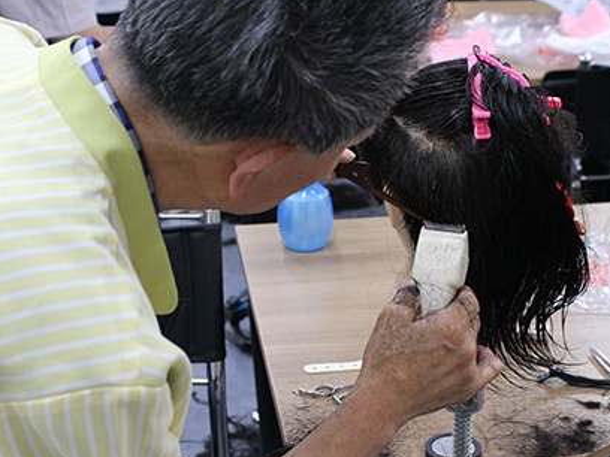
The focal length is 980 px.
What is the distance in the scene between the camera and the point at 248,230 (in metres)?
1.97

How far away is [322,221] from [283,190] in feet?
2.81

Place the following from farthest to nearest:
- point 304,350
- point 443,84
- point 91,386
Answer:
point 304,350
point 443,84
point 91,386

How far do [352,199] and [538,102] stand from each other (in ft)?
8.17

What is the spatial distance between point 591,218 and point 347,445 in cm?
106

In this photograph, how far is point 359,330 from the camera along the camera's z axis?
1.63 meters

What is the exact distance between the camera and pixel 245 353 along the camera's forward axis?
9.29 ft

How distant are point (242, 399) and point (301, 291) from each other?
1.00 metres

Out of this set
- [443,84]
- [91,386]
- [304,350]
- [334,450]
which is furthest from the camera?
[304,350]

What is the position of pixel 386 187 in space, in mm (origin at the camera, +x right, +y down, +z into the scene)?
(106, -53, 1273)

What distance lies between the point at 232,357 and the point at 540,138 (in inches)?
68.7

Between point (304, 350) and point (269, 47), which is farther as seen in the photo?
point (304, 350)

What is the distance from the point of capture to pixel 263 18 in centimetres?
84

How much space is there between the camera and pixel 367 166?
1.28 metres

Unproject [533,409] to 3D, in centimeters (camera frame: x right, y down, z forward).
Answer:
(33, 26, 142)

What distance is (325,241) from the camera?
74.9 inches

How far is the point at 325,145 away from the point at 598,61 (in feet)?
6.79

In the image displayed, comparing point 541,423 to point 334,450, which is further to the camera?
point 541,423

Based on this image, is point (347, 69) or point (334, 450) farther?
point (334, 450)

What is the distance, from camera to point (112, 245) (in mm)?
857

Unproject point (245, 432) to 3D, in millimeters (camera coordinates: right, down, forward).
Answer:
(-153, 529, 2544)

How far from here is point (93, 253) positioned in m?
0.83

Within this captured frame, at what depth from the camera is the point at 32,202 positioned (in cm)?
83
